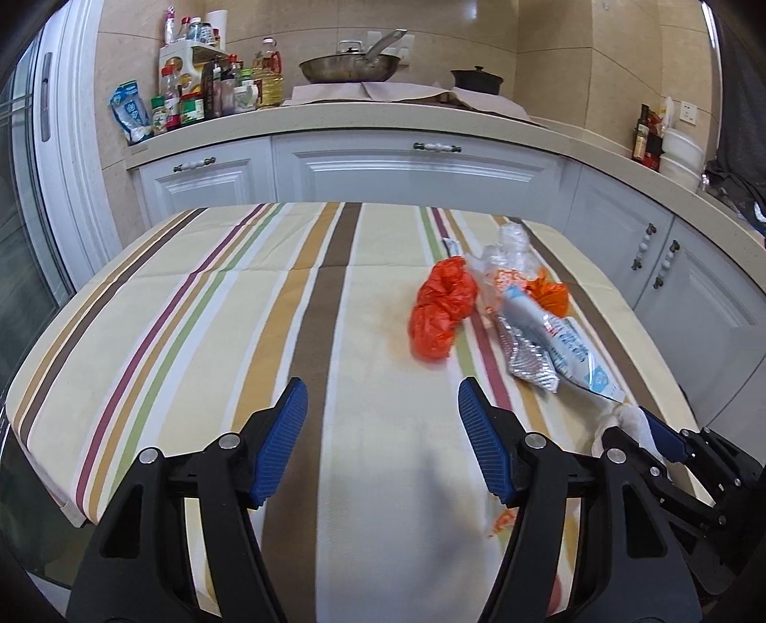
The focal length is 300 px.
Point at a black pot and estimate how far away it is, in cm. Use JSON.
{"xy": [477, 81], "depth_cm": 71.0}
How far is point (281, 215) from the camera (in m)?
0.437
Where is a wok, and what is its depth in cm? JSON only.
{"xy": [354, 65], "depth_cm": 59.9}
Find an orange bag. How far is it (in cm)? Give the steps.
Position in the image: (445, 301)
Endpoints: (416, 354), (464, 266)
Size in the image = sqrt((464 - 416)^2 + (354 - 266)^2) = 100 px
Real size ≈ 7.8 cm
Distance = focal length * real size / size in the image = 300 * 7.8 / 100 = 23.4 cm
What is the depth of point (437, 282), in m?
0.218
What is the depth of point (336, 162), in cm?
62.8
